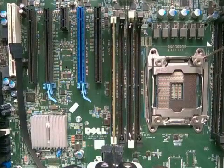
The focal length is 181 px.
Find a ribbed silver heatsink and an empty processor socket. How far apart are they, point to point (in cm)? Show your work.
Ribbed silver heatsink: at (48, 132), depth ~ 22.3 cm
Empty processor socket: at (177, 89), depth ~ 22.0 cm
Difference in the image plane ~ 16.7 cm
Depth difference = 22.3 - 22.0 = 0.3 cm
Distance = sqrt(difference in the image plane**2 + depth difference**2) = sqrt(16.7**2 + 0.3**2) = 16.7 cm
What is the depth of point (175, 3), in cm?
21.5
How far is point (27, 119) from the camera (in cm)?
23.4
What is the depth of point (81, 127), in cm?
23.1
